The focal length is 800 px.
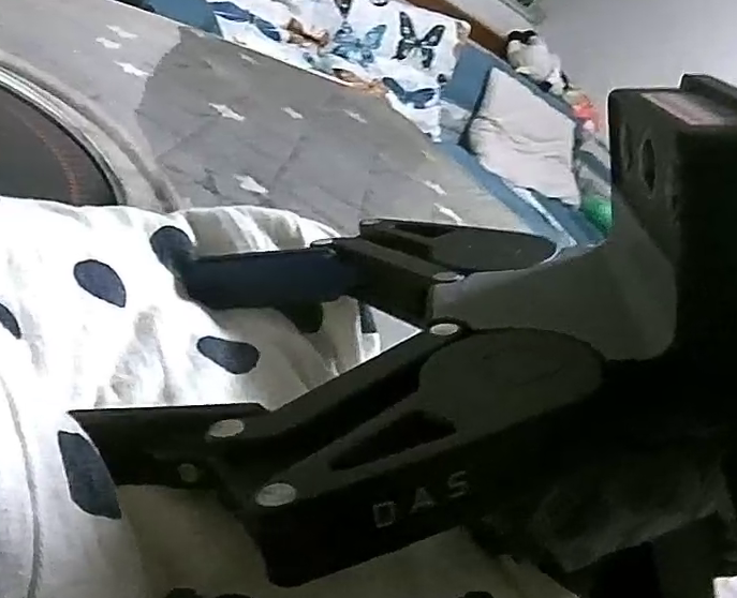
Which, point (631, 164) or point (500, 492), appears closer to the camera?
point (500, 492)

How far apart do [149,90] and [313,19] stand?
1991 millimetres

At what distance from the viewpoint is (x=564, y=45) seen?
152.46 inches

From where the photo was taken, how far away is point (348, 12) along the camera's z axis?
2.417 meters

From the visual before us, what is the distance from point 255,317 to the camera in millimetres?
264

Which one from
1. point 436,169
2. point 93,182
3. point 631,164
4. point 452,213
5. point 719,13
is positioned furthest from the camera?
point 719,13

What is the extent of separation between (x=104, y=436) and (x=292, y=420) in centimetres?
4.2

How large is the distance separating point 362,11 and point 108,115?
2.207 metres

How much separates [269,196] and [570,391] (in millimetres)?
295

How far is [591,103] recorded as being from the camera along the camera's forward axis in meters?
3.706

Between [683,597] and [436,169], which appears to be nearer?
[683,597]

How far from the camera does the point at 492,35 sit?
357.0cm

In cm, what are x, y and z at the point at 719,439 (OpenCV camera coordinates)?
(8.2, 3.0, 17.1)

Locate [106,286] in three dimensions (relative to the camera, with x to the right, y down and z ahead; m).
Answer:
(-0.078, -0.005, 0.231)

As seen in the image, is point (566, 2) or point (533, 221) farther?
point (566, 2)

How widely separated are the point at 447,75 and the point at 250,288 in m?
2.658

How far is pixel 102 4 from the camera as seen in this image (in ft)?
1.990

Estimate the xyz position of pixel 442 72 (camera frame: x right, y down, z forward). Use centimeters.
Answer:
(26.5, -81.3, 276.1)

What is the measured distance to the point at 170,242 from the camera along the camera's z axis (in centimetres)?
27.5

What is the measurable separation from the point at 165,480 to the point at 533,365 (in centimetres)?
8.5

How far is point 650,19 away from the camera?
3.547 metres

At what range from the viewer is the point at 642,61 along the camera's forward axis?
11.696 ft

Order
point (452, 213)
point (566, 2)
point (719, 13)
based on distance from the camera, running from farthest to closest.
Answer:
point (566, 2), point (719, 13), point (452, 213)
